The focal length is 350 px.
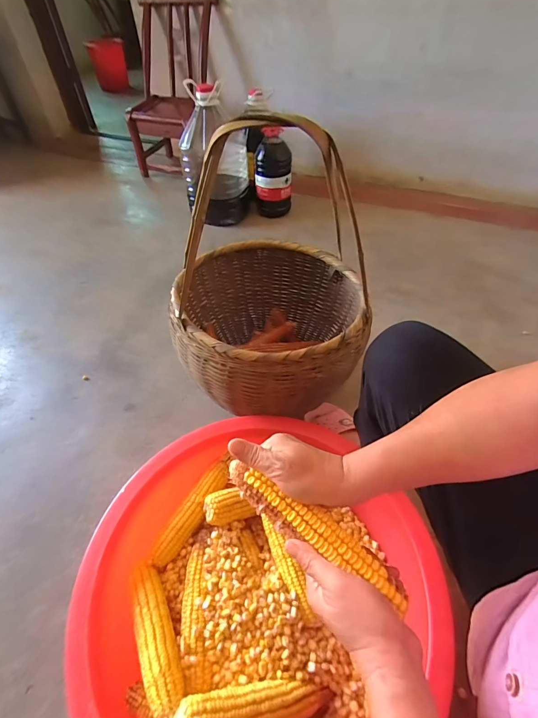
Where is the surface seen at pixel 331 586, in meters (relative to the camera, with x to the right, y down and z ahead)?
(0.051, 0.186, 0.285)

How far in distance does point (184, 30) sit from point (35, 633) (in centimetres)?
201.1

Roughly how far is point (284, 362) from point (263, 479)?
0.878ft

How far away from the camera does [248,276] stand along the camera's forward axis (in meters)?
0.90

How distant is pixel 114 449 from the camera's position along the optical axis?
2.608 ft

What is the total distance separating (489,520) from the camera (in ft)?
1.40

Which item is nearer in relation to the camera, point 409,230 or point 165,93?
point 409,230

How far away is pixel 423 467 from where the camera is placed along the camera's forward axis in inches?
12.25

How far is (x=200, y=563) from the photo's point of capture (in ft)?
1.81

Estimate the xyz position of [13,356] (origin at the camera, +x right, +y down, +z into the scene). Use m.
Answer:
(-0.735, -0.006, 0.985)

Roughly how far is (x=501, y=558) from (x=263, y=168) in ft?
4.55

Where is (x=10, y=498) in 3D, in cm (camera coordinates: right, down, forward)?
(-54.5, 29.3, 72.4)

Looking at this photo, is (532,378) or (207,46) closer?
(532,378)

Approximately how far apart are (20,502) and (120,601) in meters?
0.37

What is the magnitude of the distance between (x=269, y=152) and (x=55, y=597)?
4.965 ft

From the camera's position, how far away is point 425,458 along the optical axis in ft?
1.02

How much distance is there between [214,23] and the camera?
4.333 feet

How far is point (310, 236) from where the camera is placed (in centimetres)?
138.0

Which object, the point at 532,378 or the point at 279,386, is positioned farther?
the point at 279,386

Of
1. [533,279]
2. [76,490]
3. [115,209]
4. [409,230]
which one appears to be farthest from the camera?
[115,209]

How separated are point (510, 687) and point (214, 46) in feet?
6.40

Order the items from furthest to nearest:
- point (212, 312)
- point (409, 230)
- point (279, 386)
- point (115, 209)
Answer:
point (115, 209) → point (409, 230) → point (212, 312) → point (279, 386)

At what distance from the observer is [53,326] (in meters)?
1.08
